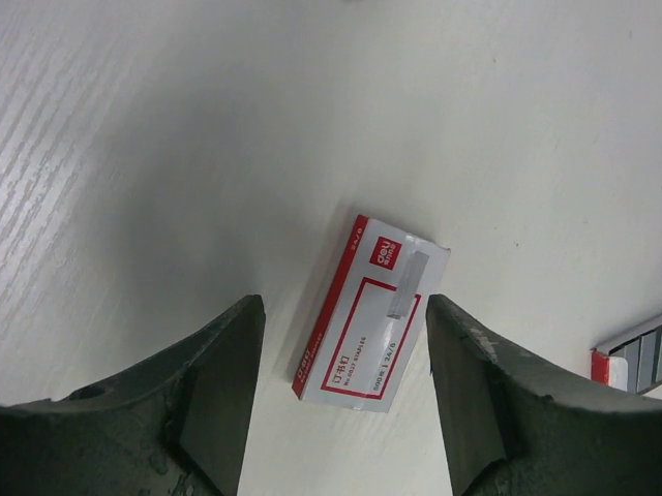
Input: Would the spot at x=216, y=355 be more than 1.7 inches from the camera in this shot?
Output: Yes.
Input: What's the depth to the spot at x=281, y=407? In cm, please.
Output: The camera is 16.5 centimeters from the spot at x=281, y=407.
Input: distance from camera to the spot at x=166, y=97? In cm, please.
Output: Its depth is about 12.8 centimeters.
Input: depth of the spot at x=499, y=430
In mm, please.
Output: I'd say 77 millimeters.
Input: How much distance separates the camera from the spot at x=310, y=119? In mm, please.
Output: Depth: 146 millimeters.
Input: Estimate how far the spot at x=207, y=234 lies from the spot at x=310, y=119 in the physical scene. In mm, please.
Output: Around 50 millimeters, point to point.
